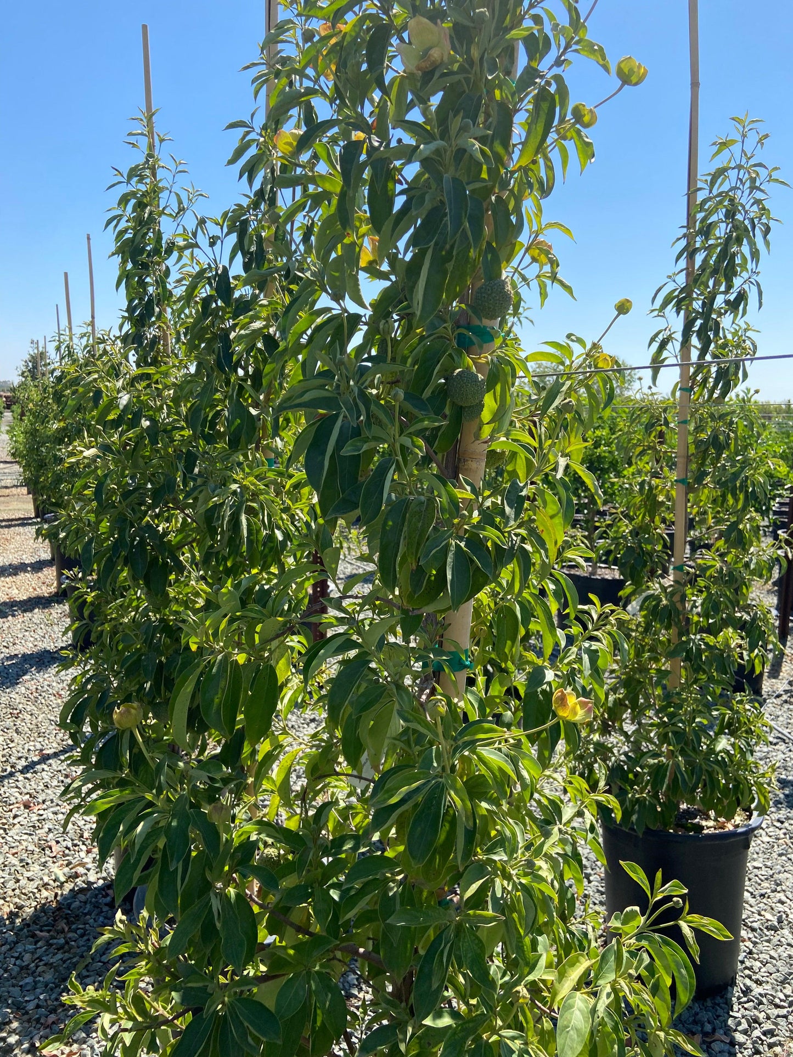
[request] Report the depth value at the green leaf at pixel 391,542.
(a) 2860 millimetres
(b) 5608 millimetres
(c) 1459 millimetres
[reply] (c) 1459 millimetres
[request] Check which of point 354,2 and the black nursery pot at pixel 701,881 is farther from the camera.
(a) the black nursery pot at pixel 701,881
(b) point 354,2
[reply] (a) the black nursery pot at pixel 701,881
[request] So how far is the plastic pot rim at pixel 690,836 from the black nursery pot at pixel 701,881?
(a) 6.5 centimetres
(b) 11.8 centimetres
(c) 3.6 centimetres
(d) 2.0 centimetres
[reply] (b) 11.8 centimetres
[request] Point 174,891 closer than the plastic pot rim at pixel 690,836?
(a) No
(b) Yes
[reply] (b) Yes
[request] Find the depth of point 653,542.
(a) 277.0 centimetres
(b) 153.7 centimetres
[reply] (a) 277.0 centimetres
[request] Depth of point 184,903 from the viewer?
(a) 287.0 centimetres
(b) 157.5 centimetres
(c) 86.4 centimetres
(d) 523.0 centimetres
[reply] (b) 157.5 centimetres
